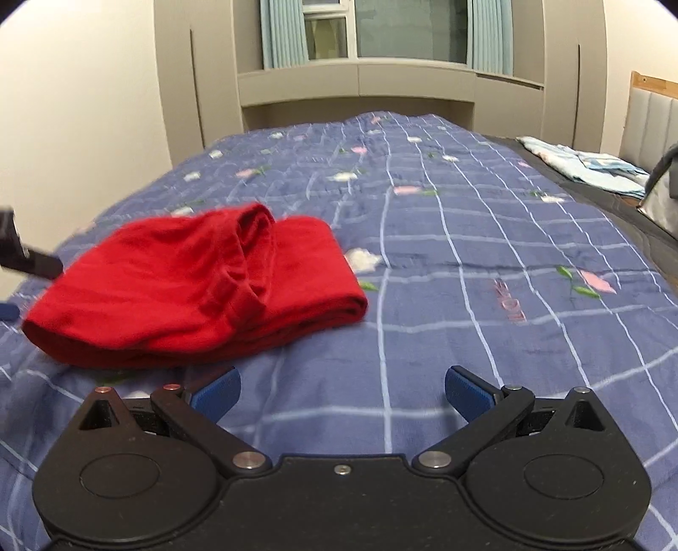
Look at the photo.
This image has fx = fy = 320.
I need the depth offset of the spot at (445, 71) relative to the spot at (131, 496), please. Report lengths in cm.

135.0 cm.

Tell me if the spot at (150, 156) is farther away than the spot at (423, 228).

Yes.

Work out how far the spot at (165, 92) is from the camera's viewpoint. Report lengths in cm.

145.6 cm.

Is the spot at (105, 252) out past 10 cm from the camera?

Yes.

